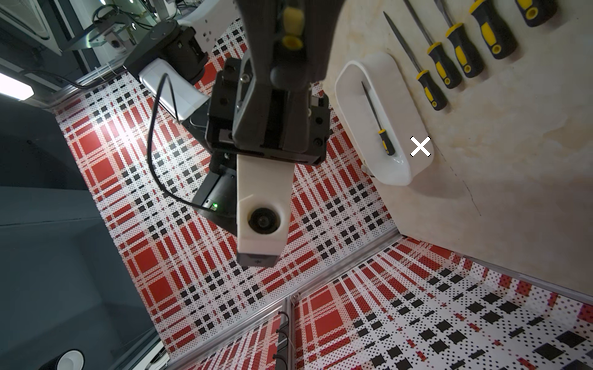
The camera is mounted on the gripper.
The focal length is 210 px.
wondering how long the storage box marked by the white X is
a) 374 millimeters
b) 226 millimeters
b
